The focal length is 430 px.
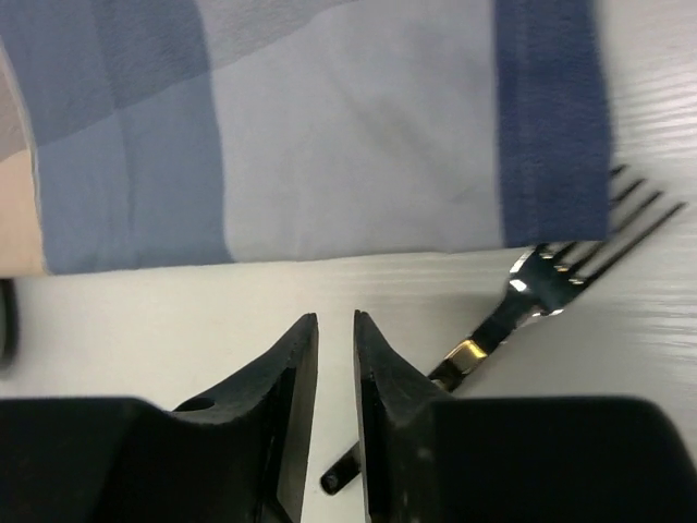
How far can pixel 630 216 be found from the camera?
0.145 m

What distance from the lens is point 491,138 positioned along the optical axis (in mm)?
165

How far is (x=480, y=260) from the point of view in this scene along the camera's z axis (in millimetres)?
180

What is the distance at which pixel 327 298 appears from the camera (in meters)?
0.228

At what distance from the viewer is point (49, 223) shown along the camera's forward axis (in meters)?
0.376

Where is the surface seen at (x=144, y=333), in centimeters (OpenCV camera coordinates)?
(-15.9, 5.3, 33.0)

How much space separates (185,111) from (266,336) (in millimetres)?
143

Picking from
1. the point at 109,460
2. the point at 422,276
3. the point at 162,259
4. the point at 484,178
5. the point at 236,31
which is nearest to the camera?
the point at 109,460

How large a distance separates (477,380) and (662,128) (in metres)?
0.118

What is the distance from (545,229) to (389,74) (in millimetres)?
92

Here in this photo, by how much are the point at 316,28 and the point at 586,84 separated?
0.398ft

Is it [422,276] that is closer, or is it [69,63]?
[422,276]

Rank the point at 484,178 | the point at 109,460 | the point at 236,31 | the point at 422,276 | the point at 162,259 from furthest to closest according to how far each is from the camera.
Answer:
the point at 162,259 > the point at 236,31 > the point at 422,276 > the point at 484,178 > the point at 109,460

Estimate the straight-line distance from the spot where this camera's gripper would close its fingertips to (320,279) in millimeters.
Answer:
80

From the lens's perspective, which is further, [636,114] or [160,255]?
[160,255]

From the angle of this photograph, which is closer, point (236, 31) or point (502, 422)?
point (502, 422)

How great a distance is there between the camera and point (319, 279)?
0.748ft

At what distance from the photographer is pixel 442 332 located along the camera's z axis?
19.5 centimetres

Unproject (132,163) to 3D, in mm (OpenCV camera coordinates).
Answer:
(-150, -69, 294)

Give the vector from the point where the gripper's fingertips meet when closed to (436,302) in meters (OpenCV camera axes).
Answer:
(0.044, -0.002, 0.045)

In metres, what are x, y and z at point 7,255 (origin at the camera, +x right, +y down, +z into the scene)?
(-0.341, -0.009, 0.423)

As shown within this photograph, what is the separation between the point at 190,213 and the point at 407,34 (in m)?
0.169

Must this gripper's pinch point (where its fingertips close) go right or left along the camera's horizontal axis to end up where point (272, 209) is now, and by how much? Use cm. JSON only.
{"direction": "left", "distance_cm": 3.7}

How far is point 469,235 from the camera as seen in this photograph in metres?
0.179

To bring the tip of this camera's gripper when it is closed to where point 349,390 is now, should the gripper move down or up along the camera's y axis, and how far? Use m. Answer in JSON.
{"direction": "down", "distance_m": 0.048}

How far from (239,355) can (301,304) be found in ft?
0.221

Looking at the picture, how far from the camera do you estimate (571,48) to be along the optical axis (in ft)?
0.481
